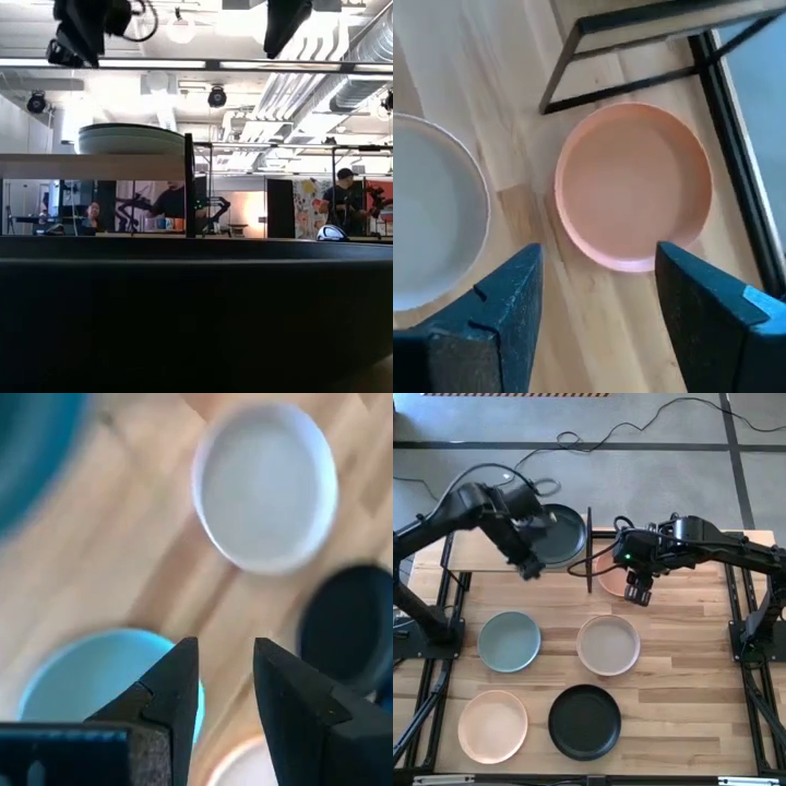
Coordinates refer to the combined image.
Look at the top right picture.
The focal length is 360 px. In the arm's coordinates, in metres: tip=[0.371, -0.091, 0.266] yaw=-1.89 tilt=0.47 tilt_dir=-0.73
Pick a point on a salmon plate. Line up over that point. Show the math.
Salmon plate: pixel (633, 199)
Going straight down, the gripper lands at: (527, 231)
Error right in the image ≈ 0.123 m
Error up in the image ≈ 0.036 m
Image right, in the arm's axes = (cos(yaw), sin(yaw)) = (cos(-1.89), sin(-1.89)) = (-0.314, -0.949)
Image up, in the arm's axes = (-sin(yaw), cos(yaw)) = (0.949, -0.314)
Move = error right × image right + error up × image up = 0.123 × (-0.314, -0.949) + 0.036 × (0.949, -0.314) = (-0.004, -0.128) m
Target = tip + move = (0.371, -0.091) + (-0.004, -0.128) = (0.367, -0.219) m
Distance to move = √((-0.004)² + (-0.128)²) = 0.128 m
Already lined up (within 0.02 m)? 0.128 ≥ 0.02, so no
